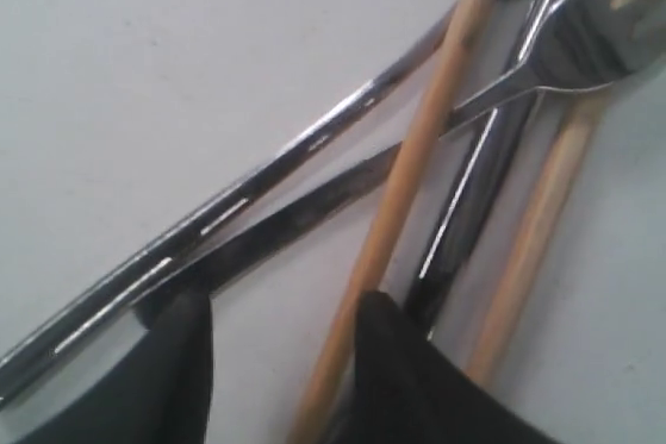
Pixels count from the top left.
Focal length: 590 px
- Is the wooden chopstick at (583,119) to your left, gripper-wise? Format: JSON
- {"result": false}
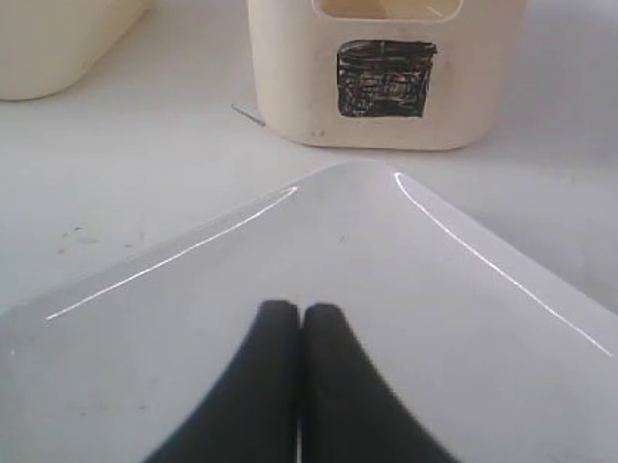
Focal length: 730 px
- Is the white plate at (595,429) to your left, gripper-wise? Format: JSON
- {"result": false}
